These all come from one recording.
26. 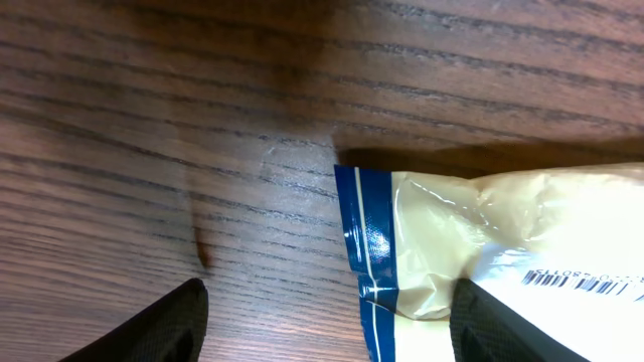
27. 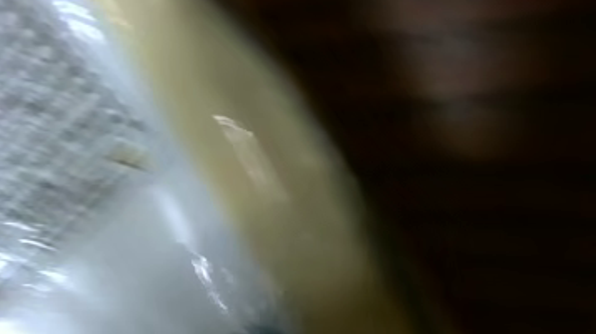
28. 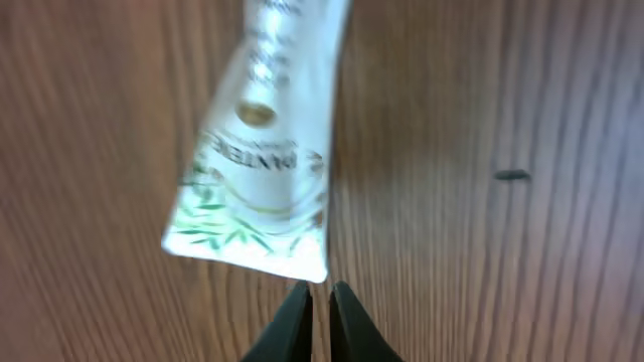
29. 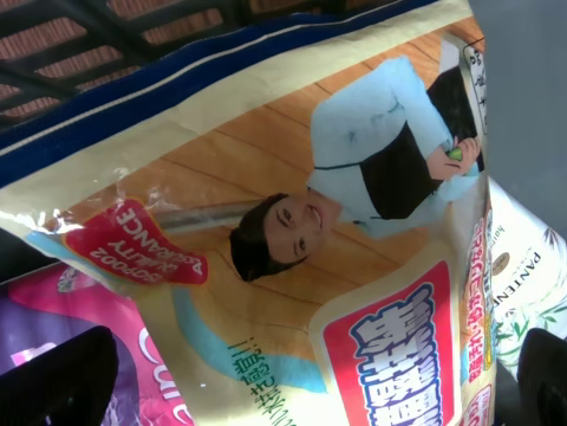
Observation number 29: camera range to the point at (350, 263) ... 0.09 meters.
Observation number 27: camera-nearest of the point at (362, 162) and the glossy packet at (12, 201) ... The point at (362, 162).
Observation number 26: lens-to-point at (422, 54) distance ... 0.06 meters.
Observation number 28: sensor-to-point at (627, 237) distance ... 0.15 meters.
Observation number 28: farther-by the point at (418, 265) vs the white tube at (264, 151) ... 0.04 meters.
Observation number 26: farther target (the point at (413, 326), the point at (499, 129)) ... The point at (413, 326).
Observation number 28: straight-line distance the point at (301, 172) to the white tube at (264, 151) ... 0.02 meters.
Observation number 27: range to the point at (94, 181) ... 0.11 meters.
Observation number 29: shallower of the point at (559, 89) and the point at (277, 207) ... The point at (277, 207).
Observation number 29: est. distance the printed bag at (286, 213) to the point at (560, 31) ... 0.18 meters.
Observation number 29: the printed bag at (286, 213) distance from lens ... 0.09 meters.
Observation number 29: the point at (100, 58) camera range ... 0.13 meters.
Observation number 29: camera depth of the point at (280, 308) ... 0.09 meters.
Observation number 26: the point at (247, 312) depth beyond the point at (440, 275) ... 0.03 meters.
